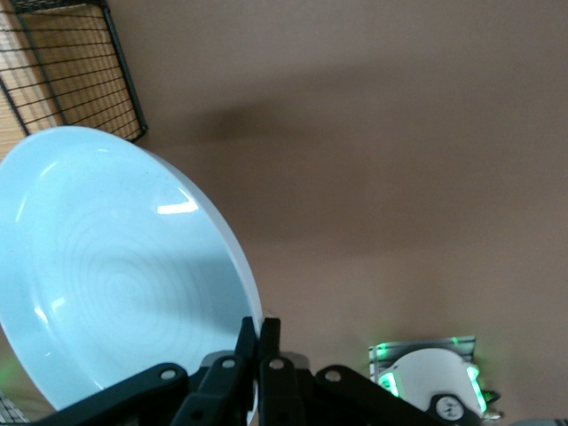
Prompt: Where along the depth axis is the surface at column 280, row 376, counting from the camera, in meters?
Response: 0.110m

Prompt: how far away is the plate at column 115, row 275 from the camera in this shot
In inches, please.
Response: 7.8in

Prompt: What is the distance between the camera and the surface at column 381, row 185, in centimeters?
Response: 48.9cm

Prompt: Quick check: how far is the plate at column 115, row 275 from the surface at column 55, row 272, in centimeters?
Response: 4.7cm

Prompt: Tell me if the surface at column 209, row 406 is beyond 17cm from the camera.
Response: no

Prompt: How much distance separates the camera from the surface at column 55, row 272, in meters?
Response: 0.212m

